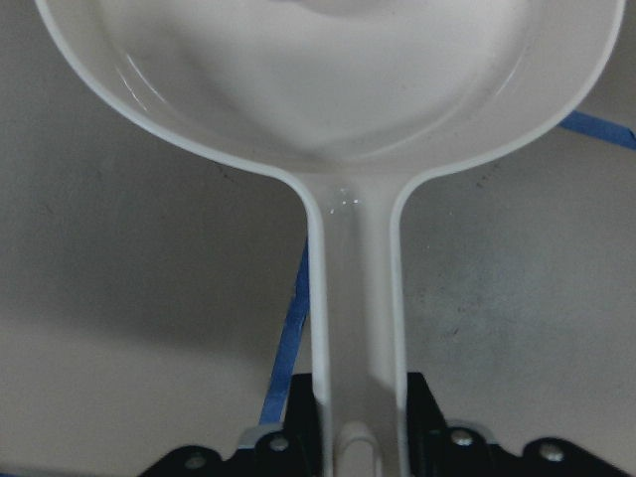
[request] Estimate the camera's range to pixel column 62, row 112.
[reply] ~204 millimetres
[request] Ranking pixel column 309, row 381 and pixel column 558, row 52 by distance from the camera, which comes out farther?
[reply] pixel column 558, row 52
[request] Tell me the distance between pixel column 184, row 182 and pixel column 62, row 112.
[reply] ~60 millimetres
